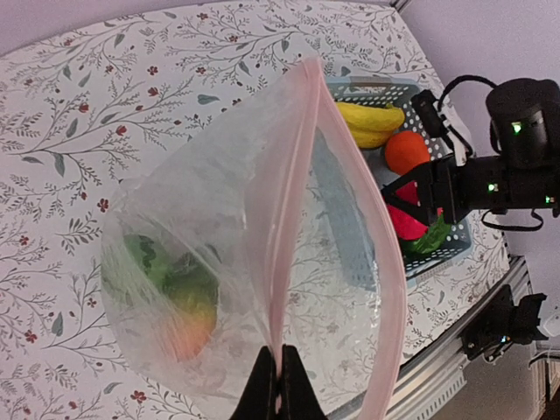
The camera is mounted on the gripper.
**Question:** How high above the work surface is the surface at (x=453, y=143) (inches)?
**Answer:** 7.4 inches.

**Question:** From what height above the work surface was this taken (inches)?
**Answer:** 14.8 inches.

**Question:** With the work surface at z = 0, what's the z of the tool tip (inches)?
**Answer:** 11.0 inches.

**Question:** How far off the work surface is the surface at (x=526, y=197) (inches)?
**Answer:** 9.7 inches.

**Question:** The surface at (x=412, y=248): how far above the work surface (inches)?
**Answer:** 1.6 inches.

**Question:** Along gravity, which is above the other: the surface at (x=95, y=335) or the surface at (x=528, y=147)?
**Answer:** The surface at (x=528, y=147).

